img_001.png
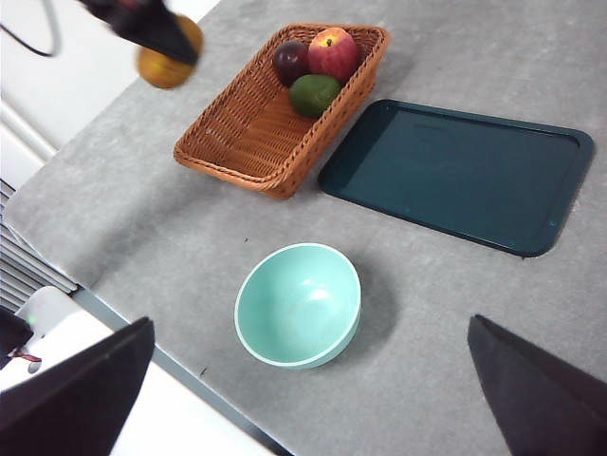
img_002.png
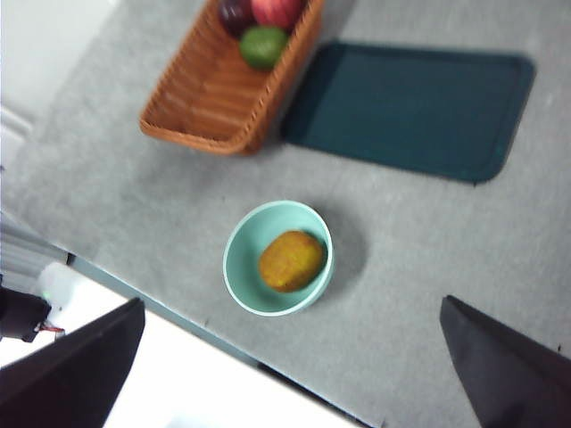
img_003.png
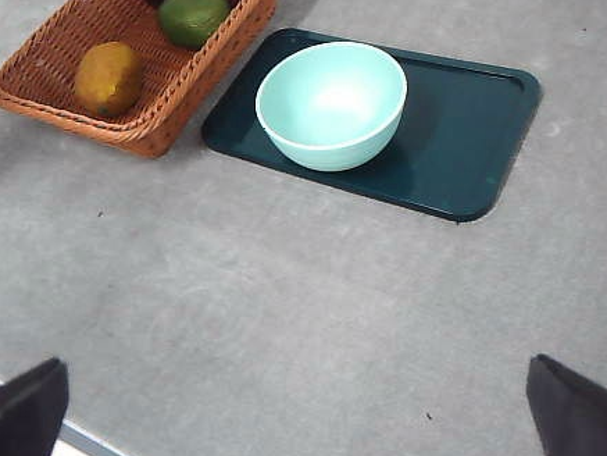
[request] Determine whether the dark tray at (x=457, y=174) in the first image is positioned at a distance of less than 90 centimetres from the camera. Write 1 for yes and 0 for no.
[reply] 1
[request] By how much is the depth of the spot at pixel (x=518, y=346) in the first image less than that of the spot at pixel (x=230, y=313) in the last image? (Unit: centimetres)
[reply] 36.2
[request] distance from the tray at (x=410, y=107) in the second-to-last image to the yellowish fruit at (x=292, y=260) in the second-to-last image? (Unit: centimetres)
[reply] 22.7
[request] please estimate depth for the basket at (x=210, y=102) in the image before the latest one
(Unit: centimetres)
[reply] 59.3
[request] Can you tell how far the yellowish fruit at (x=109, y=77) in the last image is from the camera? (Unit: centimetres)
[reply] 56.2
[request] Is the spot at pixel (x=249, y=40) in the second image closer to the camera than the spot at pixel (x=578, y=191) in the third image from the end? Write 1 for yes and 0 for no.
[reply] 0
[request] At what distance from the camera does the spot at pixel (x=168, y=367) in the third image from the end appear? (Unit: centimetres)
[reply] 45.6
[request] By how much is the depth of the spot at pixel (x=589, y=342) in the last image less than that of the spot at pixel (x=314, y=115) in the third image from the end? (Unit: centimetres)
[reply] 15.8
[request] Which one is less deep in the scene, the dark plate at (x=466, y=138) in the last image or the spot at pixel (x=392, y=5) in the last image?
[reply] dark plate at (x=466, y=138) in the last image
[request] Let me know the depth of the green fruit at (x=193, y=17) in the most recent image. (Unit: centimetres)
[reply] 58.8
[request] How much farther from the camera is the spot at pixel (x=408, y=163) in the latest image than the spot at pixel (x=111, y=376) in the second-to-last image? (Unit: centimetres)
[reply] 40.7
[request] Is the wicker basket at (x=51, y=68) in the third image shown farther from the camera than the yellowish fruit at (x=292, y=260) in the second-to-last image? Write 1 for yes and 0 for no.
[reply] 1
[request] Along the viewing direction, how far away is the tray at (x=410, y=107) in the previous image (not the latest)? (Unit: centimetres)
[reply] 46.8
